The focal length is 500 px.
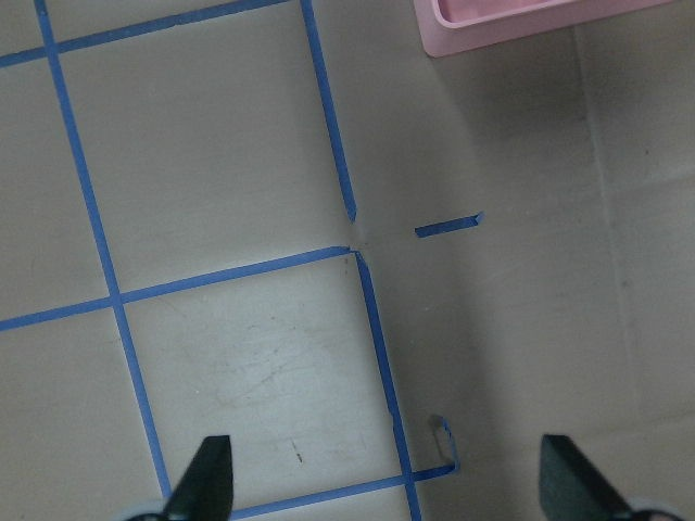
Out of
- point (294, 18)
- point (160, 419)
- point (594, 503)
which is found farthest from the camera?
point (160, 419)

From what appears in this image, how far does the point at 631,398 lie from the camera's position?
496 mm

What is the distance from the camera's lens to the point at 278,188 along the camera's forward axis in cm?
47.7

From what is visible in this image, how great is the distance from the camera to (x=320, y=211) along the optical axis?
1.573 feet

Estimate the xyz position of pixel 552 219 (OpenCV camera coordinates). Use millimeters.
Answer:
(192, -41, 481)

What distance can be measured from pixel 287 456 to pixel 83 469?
0.204m

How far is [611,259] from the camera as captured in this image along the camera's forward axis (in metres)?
0.484

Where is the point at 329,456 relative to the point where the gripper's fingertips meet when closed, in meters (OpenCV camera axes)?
(-0.033, 0.136, 0.341)

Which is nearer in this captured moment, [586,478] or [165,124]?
[586,478]

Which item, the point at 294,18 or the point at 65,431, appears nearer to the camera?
the point at 294,18

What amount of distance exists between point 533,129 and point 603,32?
109 millimetres

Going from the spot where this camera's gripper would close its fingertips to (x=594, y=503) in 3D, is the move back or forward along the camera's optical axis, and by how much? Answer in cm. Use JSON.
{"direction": "back", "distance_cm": 4.8}

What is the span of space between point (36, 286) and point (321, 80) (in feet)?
1.105

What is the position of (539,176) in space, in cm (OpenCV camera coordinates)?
(17.9, -8.2, 47.7)

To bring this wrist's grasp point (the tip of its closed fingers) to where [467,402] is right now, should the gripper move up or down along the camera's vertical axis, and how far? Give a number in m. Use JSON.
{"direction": "down", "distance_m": 0.080}

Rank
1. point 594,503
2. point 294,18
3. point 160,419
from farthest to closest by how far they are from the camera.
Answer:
point 160,419
point 294,18
point 594,503

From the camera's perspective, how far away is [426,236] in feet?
1.580

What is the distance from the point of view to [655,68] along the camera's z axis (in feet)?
1.535

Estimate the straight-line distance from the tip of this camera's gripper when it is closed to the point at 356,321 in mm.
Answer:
329

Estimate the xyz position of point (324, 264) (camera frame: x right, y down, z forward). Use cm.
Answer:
(-2.5, 0.2, 48.4)

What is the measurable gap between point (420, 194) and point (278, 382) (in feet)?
0.751

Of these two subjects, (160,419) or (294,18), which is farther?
(160,419)

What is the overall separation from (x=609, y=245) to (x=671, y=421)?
0.189m

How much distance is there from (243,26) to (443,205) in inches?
9.79

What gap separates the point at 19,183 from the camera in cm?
47.6

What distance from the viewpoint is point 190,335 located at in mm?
490

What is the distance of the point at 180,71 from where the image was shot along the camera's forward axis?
0.467m
